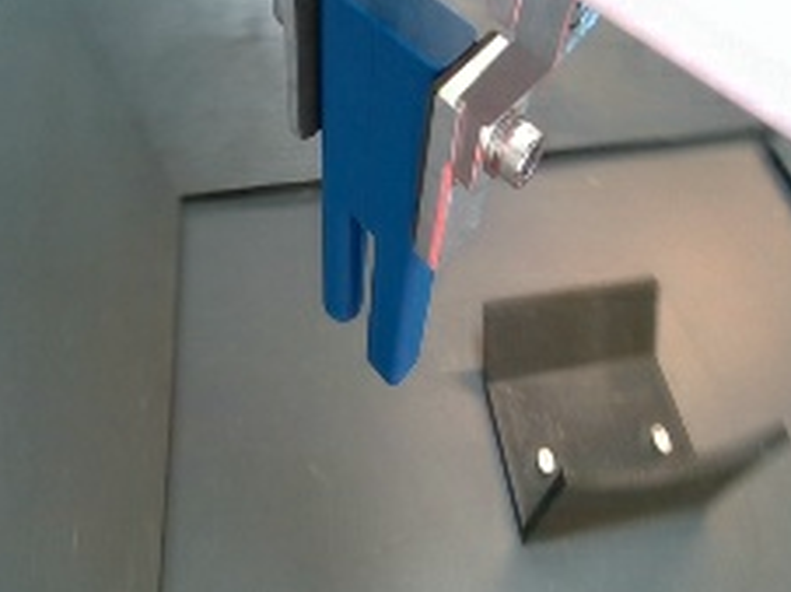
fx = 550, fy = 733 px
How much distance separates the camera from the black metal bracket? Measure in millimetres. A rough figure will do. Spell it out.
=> three hundred forty-five millimetres
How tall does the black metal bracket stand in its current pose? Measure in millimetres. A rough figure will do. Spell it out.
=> sixty-nine millimetres
